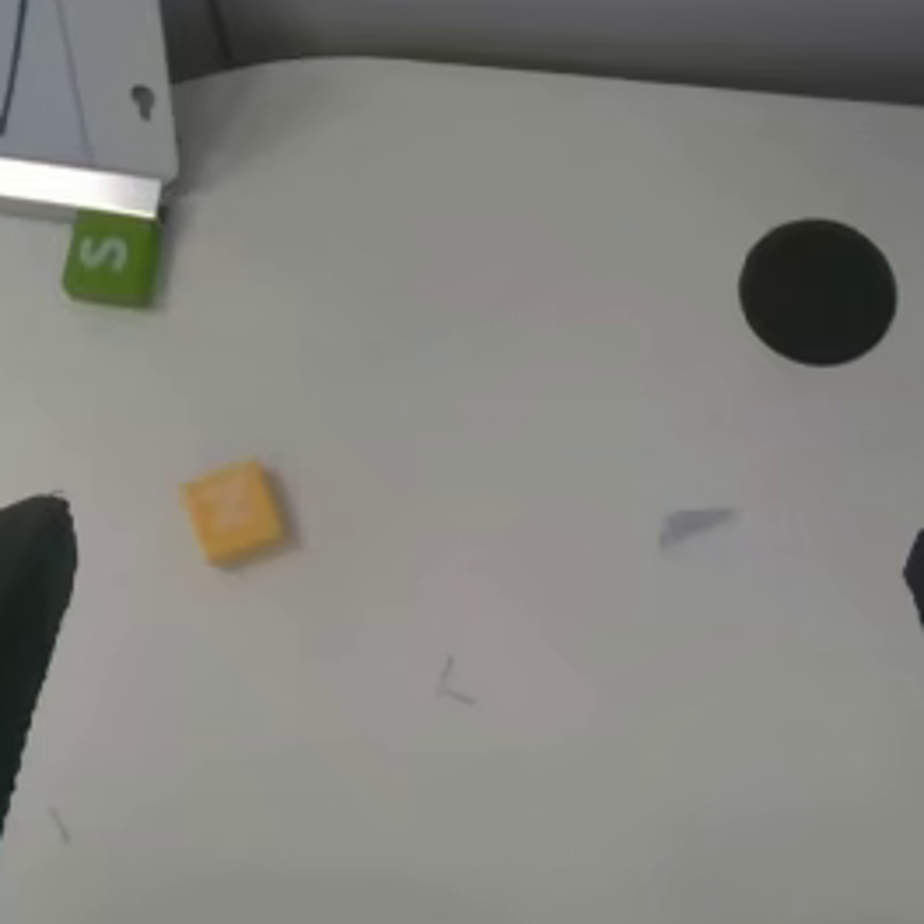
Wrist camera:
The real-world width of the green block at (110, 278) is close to 1.3 inches.
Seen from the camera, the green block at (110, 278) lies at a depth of 16.6 inches.
